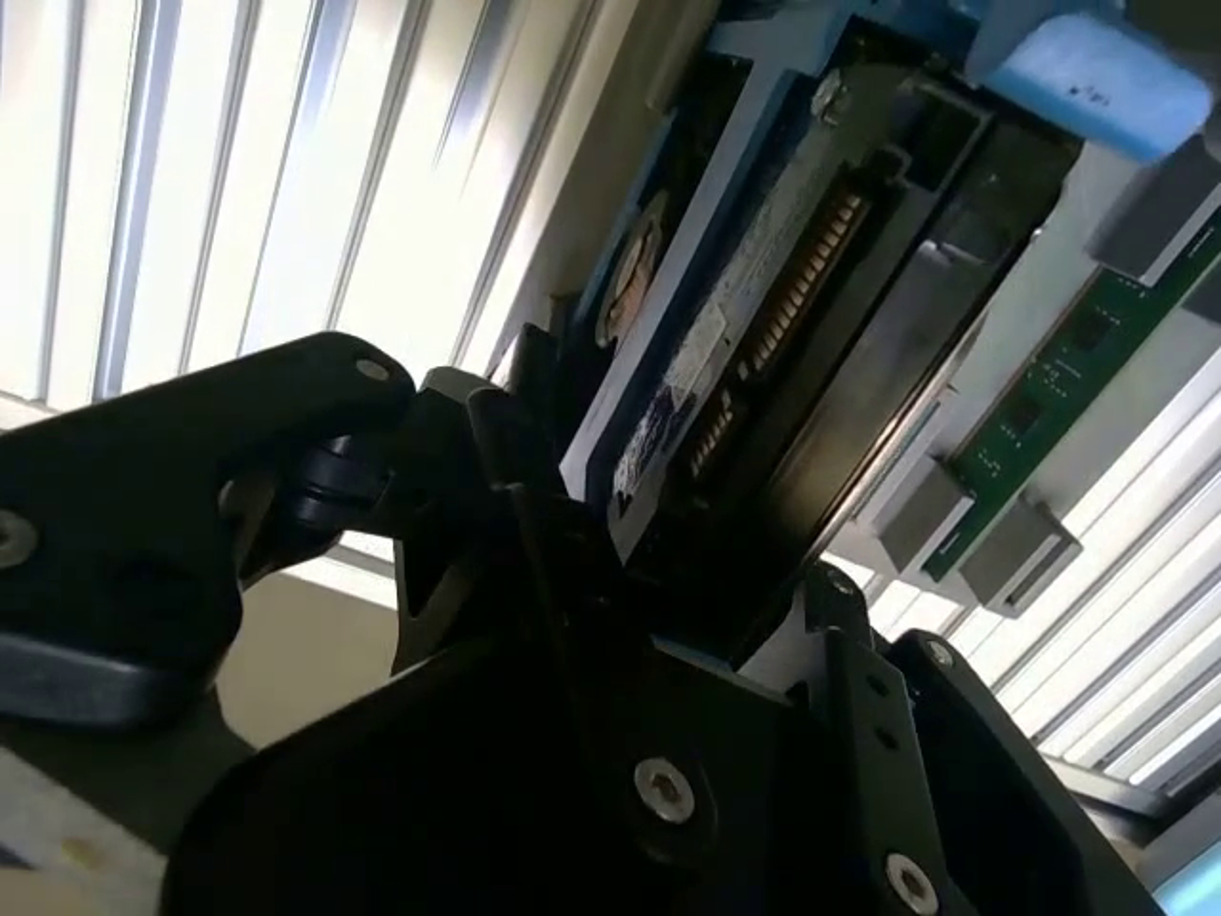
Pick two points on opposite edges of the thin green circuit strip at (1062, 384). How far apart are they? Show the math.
Physical size ≈ 2.3 cm
Edges: (1032, 359), (1087, 406)
Apparent size = √((1087 − 1032)² + (406 − 359)²) = 72 px
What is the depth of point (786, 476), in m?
0.095
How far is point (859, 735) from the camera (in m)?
0.084
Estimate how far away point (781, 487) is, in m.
0.096
